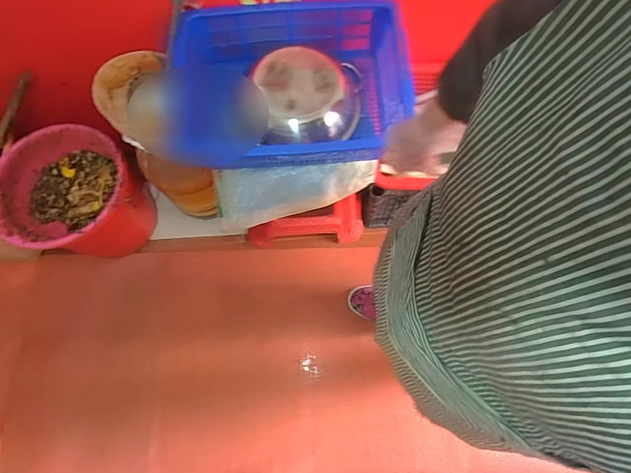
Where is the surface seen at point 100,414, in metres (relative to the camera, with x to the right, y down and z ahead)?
(-0.696, 0.576, 1.323)

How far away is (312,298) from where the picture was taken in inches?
54.14

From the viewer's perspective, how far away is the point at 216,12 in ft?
2.97

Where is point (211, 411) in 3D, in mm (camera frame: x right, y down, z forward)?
(-330, 554, 1294)

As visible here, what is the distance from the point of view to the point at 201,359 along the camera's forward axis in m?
1.33

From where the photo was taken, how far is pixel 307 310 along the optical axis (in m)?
1.37

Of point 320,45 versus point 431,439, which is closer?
point 320,45

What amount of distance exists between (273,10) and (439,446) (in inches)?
50.32

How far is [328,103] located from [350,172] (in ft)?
0.54

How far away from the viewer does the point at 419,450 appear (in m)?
1.24

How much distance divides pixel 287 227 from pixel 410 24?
638mm

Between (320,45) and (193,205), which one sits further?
(193,205)

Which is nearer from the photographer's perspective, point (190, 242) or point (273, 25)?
point (273, 25)

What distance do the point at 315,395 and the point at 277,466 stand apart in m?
0.23

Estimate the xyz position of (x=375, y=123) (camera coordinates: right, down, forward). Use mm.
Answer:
(144, -274, 976)

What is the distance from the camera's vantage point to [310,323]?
135.4 cm

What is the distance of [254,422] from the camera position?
1274 mm

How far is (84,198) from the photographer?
1.24 m

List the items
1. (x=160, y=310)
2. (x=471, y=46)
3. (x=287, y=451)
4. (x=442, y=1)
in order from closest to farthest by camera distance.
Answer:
(x=471, y=46)
(x=442, y=1)
(x=287, y=451)
(x=160, y=310)

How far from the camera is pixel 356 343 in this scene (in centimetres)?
133.7

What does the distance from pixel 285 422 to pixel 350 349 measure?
0.975 feet

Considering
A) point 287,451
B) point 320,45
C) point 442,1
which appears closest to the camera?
point 442,1

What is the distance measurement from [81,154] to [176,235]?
0.40 meters
